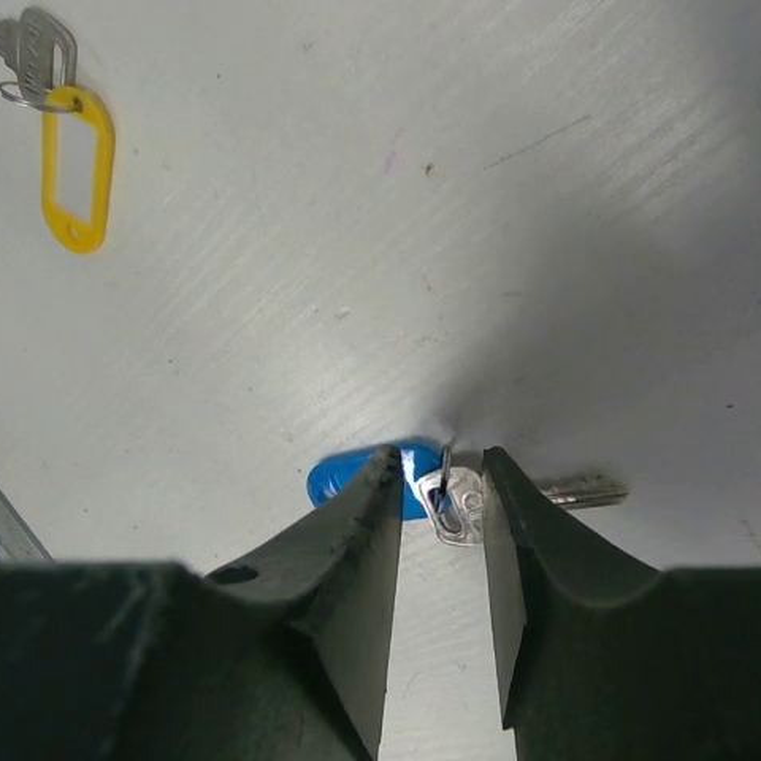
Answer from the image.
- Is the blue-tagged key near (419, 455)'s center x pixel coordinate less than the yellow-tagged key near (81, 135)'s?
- no
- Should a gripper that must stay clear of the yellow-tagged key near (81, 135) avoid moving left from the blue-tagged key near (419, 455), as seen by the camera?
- yes
